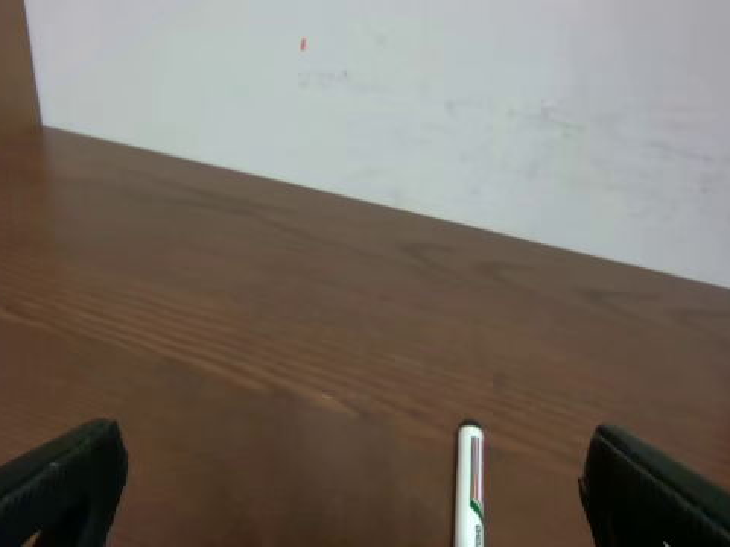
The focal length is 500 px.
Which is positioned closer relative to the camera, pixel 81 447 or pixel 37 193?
pixel 81 447

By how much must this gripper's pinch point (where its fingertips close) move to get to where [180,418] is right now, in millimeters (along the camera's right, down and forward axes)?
(-108, 54, 199)

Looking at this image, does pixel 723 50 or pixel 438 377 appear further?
pixel 723 50

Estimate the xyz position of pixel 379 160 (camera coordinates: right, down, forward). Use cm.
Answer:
(1.7, -13.7, 60.0)

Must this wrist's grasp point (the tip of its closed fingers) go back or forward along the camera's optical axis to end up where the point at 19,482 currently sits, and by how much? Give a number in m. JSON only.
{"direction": "back", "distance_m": 0.029}

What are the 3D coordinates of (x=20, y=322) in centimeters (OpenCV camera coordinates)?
(-24.2, 3.5, 33.6)

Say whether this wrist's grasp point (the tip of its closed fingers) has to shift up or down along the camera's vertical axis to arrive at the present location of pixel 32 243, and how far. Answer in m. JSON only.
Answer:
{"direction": "up", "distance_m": 0.060}

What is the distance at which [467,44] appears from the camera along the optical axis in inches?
20.67

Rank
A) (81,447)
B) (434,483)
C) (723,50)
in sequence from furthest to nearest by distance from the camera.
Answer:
(723,50) > (434,483) > (81,447)

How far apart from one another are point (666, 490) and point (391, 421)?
0.263 meters

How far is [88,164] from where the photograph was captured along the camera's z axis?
1.883 feet

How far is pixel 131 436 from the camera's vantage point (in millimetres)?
277

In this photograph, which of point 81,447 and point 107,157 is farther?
point 107,157

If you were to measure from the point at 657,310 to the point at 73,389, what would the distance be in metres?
0.537

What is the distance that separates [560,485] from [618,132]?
0.396 meters

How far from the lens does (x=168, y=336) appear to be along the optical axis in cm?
35.3

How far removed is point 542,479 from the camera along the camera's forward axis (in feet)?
1.012

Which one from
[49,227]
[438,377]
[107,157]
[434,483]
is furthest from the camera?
[107,157]

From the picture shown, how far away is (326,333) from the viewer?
1.280 feet

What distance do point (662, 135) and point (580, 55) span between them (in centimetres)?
12.5

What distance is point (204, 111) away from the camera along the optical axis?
0.610 m

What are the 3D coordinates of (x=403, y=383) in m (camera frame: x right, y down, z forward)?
(0.028, 0.080, 0.359)

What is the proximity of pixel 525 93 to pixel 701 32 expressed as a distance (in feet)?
0.548

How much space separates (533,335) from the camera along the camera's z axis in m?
0.442

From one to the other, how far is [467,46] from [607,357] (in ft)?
1.126

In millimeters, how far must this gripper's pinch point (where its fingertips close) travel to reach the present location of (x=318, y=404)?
237

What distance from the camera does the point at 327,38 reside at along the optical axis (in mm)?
546
